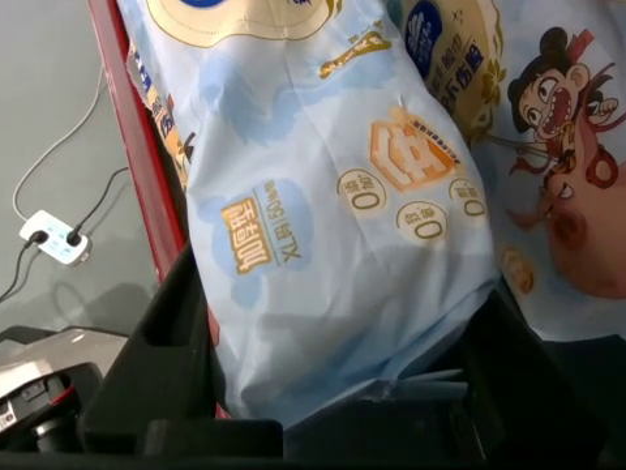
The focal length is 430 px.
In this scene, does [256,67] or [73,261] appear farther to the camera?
[73,261]

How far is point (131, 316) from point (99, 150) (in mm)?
508

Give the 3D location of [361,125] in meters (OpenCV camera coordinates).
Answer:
(0.010, -0.024, 0.093)

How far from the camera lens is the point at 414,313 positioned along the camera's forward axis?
0.274 ft

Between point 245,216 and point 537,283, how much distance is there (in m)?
0.135

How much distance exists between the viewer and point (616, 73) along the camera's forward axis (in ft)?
0.408

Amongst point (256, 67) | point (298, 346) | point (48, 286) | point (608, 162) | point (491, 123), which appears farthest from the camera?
point (48, 286)

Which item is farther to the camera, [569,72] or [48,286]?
[48,286]

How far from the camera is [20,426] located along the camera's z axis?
0.774 metres

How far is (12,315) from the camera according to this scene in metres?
1.044

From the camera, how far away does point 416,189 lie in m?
0.088

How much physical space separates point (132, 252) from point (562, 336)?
109.4cm

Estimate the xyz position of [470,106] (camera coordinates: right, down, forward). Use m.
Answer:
(0.062, -0.051, 0.175)

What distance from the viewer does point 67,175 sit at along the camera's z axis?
1.178m

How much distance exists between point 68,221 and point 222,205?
123.5 centimetres

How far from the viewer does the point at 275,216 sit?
8.5cm

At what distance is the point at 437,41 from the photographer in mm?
182
